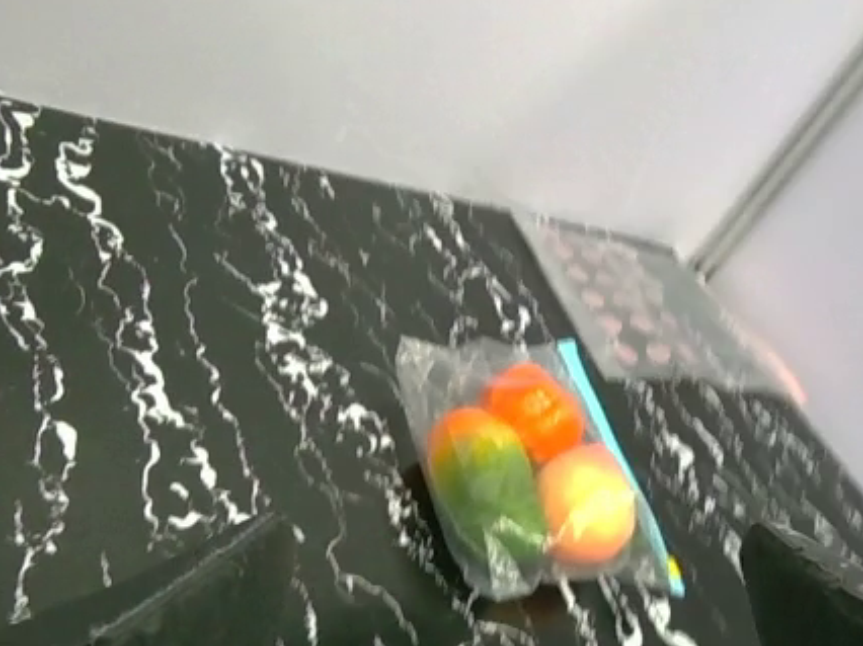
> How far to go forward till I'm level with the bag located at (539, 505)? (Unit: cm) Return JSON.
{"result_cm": 20.8}
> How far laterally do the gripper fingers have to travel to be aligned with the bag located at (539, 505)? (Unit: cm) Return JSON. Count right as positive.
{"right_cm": 0.8}
